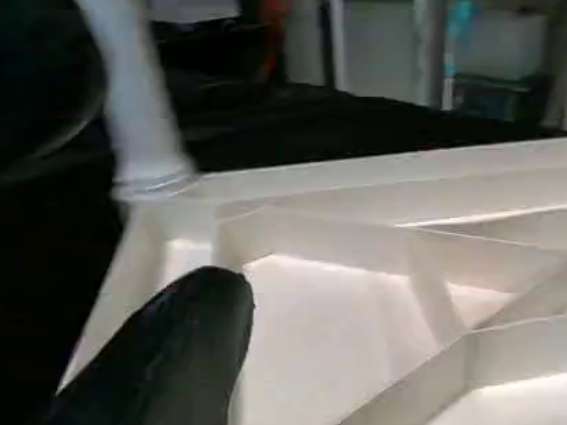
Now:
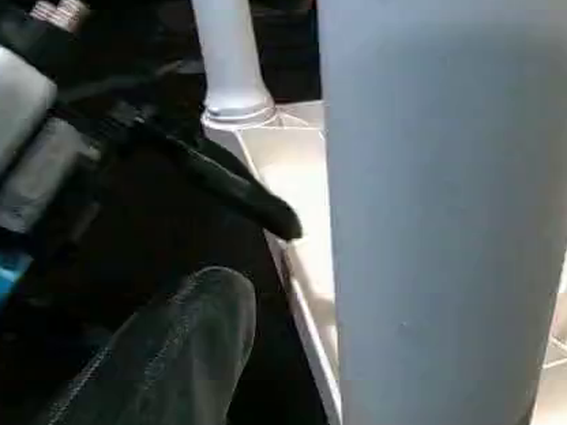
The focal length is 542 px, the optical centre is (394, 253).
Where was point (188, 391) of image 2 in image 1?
on the gripper
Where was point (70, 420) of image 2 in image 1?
on the gripper
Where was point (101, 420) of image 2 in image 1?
on the gripper
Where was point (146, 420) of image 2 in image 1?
on the gripper
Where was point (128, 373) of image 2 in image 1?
on the gripper
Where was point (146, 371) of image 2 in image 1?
on the gripper
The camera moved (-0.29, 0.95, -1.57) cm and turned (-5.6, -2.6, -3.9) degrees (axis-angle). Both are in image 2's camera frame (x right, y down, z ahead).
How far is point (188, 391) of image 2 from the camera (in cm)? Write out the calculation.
In image 1: it moves with the camera, so can't triangulate
Depth ≈ 7.5 cm
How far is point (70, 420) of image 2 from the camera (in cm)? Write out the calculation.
In image 1: it moves with the camera, so can't triangulate
Depth ≈ 6.2 cm
